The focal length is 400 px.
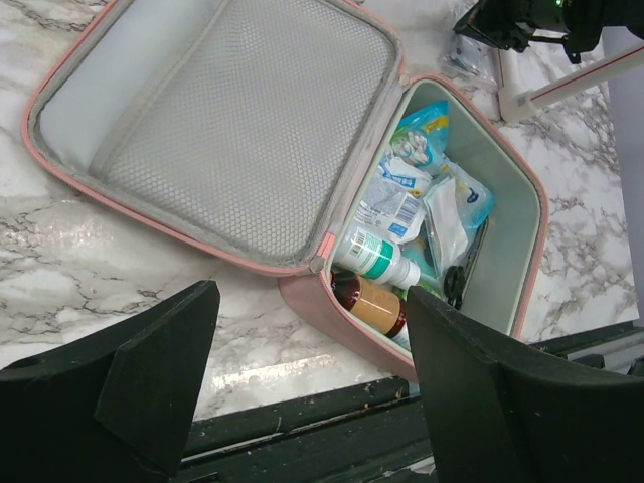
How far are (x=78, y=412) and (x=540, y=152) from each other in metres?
0.68

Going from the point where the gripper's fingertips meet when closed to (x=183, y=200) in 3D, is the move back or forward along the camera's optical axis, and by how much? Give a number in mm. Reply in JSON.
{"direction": "forward", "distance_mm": 124}

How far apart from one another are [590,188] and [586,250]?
0.11 m

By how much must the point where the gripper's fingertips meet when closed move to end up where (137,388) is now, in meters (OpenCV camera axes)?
(-0.036, 0.013, -0.061)

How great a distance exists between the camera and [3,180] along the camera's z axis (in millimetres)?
260

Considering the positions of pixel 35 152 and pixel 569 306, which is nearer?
pixel 35 152

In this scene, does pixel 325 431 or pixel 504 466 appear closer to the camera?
pixel 504 466

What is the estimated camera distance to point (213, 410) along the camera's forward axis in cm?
31.4

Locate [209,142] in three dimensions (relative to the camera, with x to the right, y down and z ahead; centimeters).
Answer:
(-8.4, -7.6, 28.8)

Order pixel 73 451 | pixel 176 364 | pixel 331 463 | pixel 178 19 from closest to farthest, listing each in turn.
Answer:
1. pixel 73 451
2. pixel 176 364
3. pixel 178 19
4. pixel 331 463

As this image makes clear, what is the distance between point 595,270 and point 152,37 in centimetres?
71.1

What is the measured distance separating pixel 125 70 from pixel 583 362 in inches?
27.53

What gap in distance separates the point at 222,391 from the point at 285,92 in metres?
0.25

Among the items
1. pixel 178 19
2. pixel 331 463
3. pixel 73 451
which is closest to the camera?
pixel 73 451

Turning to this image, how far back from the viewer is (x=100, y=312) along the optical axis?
281 mm

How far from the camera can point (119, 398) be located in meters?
0.08

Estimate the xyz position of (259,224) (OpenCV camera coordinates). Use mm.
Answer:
(-47, -15, 283)

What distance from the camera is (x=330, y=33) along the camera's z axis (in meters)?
0.34

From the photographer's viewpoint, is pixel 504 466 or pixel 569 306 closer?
pixel 504 466

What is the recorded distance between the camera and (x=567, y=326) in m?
0.59

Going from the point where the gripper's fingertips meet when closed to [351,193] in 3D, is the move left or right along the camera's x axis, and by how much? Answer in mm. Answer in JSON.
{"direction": "right", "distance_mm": 27}

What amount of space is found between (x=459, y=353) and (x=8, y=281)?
290mm

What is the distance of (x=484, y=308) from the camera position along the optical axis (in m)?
0.43

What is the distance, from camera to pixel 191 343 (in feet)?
0.40

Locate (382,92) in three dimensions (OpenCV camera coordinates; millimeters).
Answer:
(50, -132, 335)

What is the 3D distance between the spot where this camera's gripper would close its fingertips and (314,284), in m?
0.14

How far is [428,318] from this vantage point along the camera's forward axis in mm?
117
